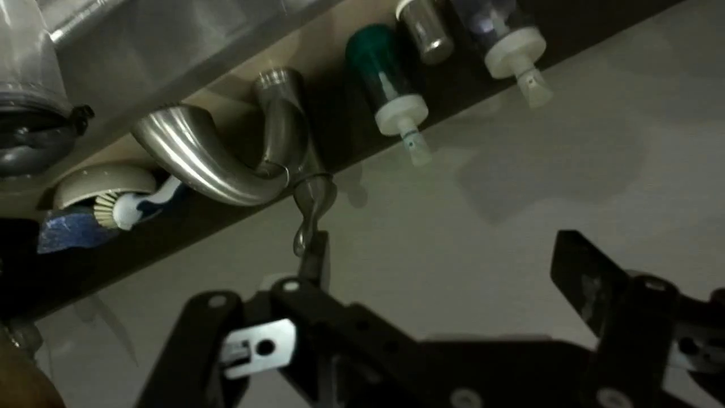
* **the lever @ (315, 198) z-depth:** 44.3 cm
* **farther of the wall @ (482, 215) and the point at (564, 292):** The wall @ (482, 215)
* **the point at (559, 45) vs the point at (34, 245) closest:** The point at (559, 45)
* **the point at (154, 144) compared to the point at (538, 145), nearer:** The point at (154, 144)
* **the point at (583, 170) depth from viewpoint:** 47.4 cm
